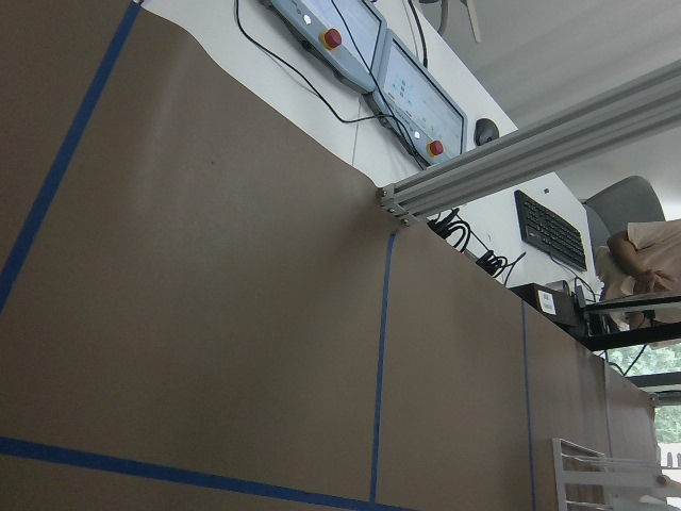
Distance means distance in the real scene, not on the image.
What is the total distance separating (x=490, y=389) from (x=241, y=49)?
641mm

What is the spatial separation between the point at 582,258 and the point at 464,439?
3.625 feet

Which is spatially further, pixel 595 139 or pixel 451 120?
pixel 451 120

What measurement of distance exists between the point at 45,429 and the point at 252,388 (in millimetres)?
175

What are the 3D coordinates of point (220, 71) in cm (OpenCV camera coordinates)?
(-12.9, -20.1, 53.3)

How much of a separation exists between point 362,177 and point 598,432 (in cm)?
82.7

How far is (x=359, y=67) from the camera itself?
879mm

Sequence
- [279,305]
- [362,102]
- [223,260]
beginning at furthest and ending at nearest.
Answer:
[362,102]
[279,305]
[223,260]

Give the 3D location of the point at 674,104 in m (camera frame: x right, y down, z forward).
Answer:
(0.321, -0.148, 0.474)

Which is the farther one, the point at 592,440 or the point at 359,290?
the point at 592,440

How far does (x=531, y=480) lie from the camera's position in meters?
0.807

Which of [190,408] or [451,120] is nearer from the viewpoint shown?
[190,408]

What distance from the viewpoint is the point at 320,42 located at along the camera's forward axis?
813mm

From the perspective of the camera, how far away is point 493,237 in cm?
117.9

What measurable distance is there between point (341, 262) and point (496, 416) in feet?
1.275

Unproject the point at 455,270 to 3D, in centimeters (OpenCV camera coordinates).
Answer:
(18.6, 2.0, 80.1)

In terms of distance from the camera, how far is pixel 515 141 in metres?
0.567

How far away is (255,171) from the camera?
0.536m

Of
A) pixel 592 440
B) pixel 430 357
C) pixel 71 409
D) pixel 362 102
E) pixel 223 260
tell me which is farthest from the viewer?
pixel 592 440

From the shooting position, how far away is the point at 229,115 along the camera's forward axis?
0.528 metres

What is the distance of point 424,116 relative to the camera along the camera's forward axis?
3.339 ft

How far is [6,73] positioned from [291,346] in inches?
13.27

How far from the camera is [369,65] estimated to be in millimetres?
910
